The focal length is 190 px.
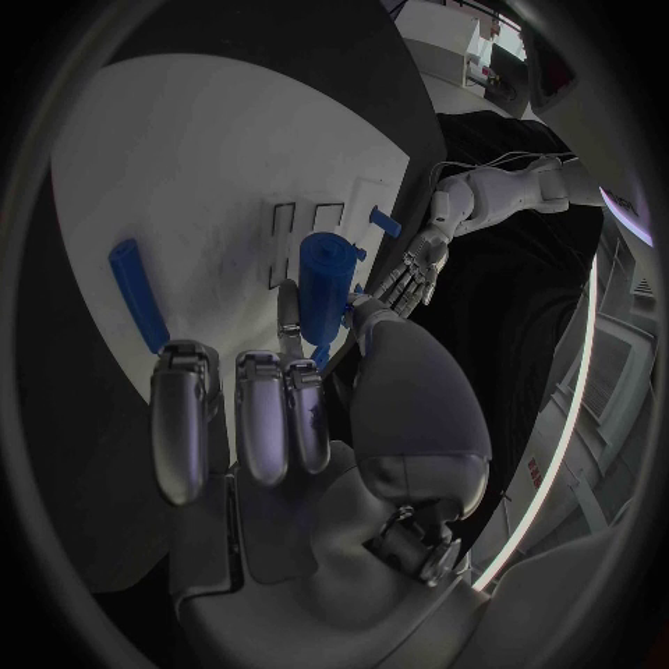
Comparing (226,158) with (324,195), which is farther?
(324,195)

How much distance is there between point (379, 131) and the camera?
159 mm

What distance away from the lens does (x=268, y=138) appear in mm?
85

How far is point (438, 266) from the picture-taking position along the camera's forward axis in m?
0.331

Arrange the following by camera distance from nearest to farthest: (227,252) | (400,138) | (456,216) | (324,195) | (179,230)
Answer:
(179,230) → (227,252) → (324,195) → (400,138) → (456,216)

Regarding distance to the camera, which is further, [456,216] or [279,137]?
[456,216]

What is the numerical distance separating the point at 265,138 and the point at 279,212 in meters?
0.040

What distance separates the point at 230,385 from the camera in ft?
0.532

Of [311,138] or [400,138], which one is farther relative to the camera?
[400,138]

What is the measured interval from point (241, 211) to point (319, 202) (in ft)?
0.197

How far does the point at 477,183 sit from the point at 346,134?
1.303ft

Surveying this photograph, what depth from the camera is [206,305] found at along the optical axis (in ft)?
0.368

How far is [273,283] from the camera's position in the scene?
0.144 metres

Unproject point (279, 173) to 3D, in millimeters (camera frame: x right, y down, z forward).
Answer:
(-33, -86, 106)

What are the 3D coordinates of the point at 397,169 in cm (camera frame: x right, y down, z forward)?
(10.6, -20.4, 23.7)

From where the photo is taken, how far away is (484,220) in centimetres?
32.0

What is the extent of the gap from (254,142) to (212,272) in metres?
0.069

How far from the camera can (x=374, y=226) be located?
0.875ft

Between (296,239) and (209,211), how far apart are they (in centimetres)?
6.8

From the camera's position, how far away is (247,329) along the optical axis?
6.35 inches

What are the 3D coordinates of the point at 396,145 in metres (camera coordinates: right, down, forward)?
(0.093, -0.210, 0.201)

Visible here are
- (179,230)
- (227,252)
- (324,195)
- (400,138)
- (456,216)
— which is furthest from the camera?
(456,216)

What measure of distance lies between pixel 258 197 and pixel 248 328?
9.3cm
